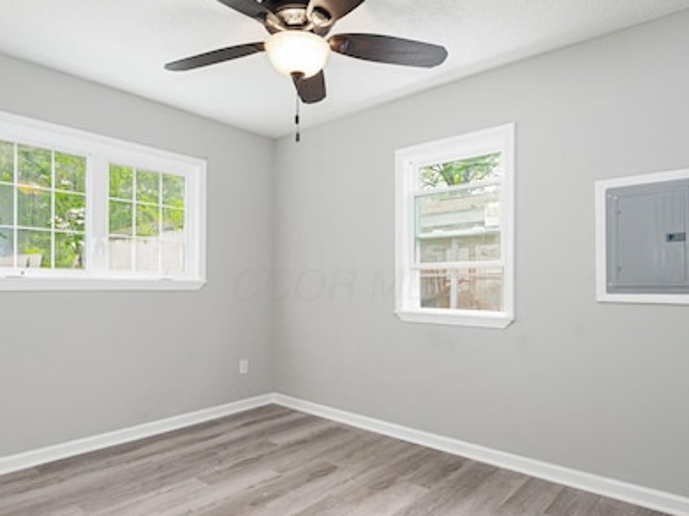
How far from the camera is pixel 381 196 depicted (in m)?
3.78

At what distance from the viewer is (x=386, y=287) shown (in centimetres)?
372

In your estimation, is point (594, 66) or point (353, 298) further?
point (353, 298)

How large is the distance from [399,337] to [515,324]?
92 cm

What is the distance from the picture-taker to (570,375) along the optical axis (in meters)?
2.76

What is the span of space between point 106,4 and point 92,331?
206 cm

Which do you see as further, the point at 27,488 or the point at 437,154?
the point at 437,154

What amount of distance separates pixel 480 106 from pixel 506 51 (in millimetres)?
391

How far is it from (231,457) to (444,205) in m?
2.30

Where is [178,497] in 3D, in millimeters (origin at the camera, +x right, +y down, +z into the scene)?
(-910, 1322, 2554)

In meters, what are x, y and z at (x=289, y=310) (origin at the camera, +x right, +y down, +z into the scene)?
(-0.51, 0.50, 4.45)

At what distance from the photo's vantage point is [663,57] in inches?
100

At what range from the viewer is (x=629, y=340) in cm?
257

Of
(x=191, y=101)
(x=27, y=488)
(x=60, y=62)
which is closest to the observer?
(x=27, y=488)

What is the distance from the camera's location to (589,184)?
9.02ft

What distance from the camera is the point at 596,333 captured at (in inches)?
106

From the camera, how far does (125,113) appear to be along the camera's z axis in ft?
11.7

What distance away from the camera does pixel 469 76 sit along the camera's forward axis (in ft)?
10.9

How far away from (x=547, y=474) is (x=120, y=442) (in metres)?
2.89

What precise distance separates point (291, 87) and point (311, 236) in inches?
52.1

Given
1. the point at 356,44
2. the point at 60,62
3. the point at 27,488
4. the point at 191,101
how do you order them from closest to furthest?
the point at 356,44
the point at 27,488
the point at 60,62
the point at 191,101

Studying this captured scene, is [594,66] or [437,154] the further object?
[437,154]

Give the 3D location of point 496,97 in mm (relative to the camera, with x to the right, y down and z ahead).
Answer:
(993, -1041, 3190)
